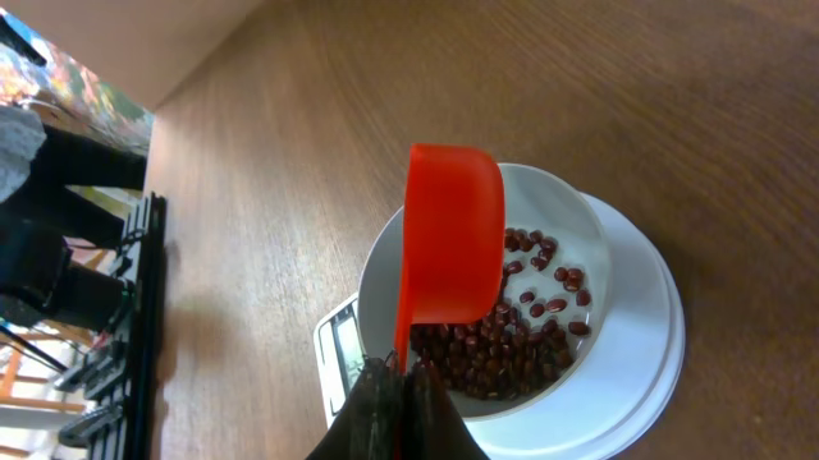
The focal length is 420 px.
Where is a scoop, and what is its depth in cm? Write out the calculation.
Pixel: (453, 199)
Opposite edges: (403, 256), (500, 263)
Apparent span = √((500 - 403)² + (263 - 256)²) = 97 px
Physical span ≈ 2.5 cm
Distance = focal length · physical span / apparent span = 420 · 2.5 / 97 = 10.8 cm
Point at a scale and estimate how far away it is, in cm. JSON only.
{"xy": [609, 401], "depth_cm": 17.7}
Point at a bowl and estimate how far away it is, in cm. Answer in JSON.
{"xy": [547, 208], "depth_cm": 20.5}
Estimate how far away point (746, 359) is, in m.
0.188
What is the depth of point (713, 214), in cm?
22.2
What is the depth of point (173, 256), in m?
0.529
